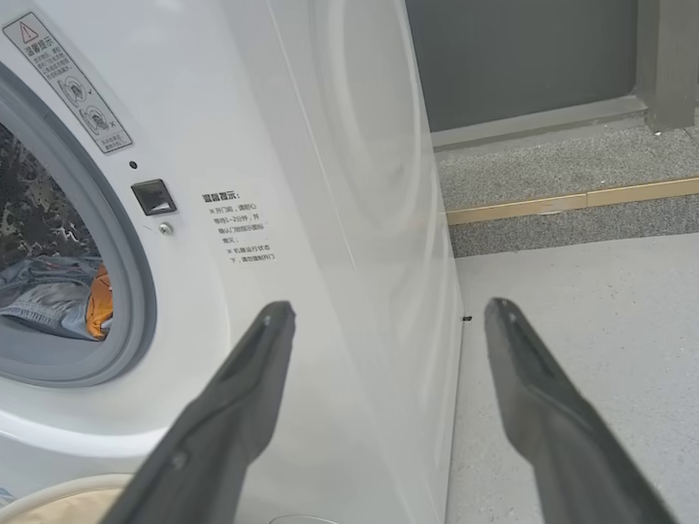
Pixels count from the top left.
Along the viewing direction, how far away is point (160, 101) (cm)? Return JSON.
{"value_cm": 24.7}

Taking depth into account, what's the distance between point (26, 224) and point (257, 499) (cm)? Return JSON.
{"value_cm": 38.6}

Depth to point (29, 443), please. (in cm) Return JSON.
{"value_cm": 51.0}

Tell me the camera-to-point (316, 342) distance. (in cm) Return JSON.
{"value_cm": 32.0}

